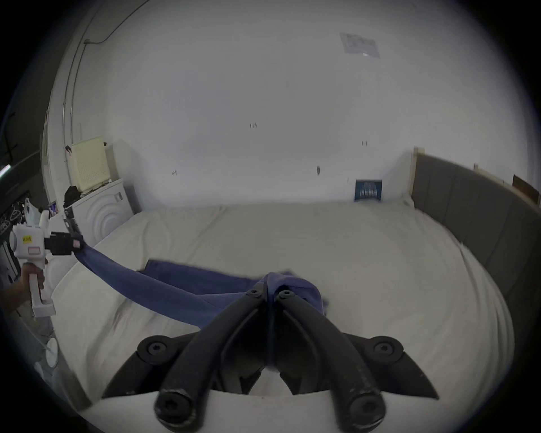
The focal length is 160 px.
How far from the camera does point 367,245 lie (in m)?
0.47

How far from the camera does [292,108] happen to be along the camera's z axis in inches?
28.48

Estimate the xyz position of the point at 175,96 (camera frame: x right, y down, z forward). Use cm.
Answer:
(-64.4, -81.2, 75.1)

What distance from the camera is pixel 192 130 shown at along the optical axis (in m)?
0.86

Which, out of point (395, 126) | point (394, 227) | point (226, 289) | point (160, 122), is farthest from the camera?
point (160, 122)

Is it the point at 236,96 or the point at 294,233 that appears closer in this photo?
the point at 294,233

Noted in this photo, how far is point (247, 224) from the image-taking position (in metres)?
0.71

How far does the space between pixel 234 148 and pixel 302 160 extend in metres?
0.40

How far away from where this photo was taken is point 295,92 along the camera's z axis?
678 millimetres

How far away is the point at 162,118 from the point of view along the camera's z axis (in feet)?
2.73

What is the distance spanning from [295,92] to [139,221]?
127.5 centimetres

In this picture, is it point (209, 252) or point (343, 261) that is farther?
point (209, 252)

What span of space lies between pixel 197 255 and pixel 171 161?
2.734 feet

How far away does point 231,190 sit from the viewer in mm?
999

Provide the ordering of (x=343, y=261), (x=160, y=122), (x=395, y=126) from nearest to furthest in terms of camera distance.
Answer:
(x=343, y=261) < (x=395, y=126) < (x=160, y=122)

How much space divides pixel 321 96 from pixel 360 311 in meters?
0.94

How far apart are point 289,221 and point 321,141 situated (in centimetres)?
48.1

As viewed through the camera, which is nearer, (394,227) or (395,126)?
(394,227)

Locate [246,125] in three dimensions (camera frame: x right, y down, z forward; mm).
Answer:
(-134, -518, 803)

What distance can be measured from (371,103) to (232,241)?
1005 millimetres

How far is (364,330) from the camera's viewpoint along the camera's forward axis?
238 mm

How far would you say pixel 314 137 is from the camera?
779mm

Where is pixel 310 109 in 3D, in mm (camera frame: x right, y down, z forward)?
(210, -568, 712)
